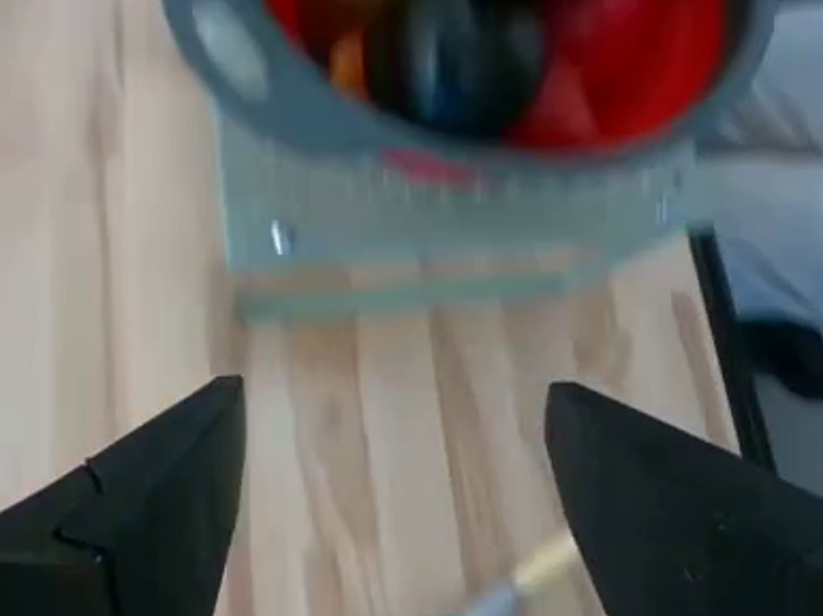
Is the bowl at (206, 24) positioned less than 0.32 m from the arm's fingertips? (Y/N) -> Y
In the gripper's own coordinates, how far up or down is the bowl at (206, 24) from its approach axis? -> up 0.059 m
